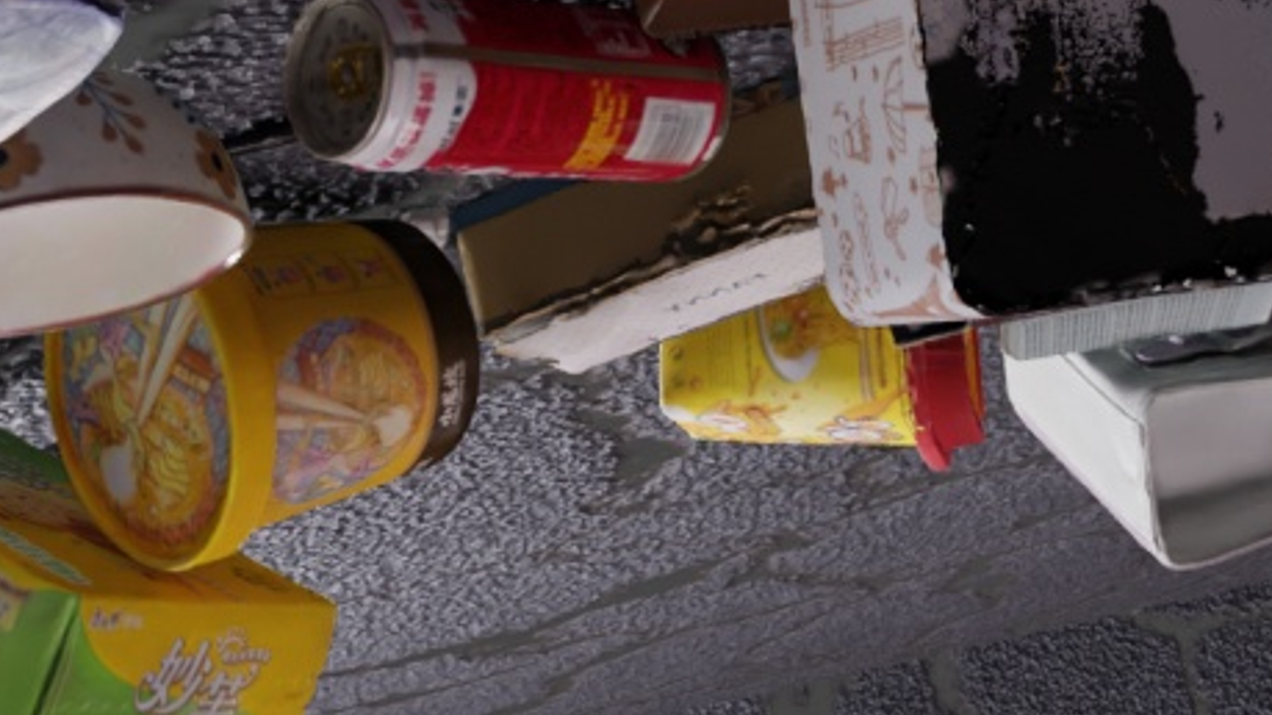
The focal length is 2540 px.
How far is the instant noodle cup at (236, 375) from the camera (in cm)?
88.4
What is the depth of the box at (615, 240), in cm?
94.1
